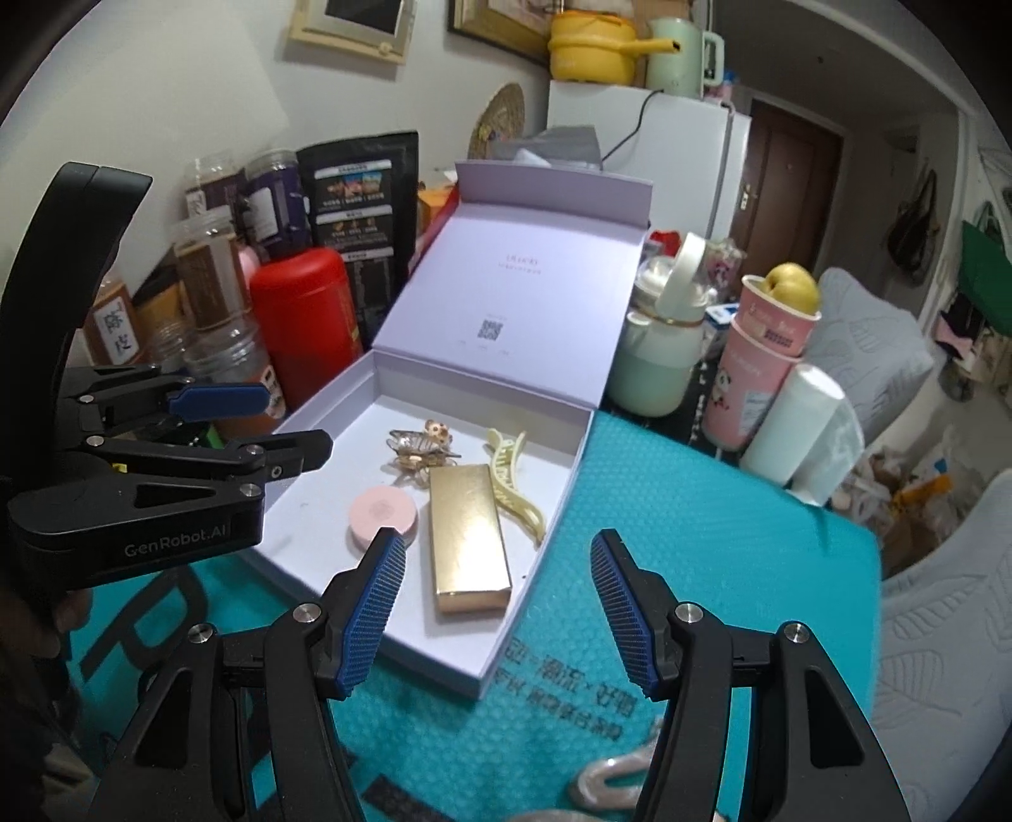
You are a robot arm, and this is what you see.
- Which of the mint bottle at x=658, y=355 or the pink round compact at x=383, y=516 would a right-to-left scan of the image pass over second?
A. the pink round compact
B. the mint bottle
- A
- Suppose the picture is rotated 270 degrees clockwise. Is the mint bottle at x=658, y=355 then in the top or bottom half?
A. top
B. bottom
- A
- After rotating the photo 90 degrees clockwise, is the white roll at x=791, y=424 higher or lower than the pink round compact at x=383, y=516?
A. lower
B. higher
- A
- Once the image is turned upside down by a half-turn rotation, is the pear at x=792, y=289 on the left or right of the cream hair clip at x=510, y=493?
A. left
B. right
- A
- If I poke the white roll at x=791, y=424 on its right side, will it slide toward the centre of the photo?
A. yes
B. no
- A
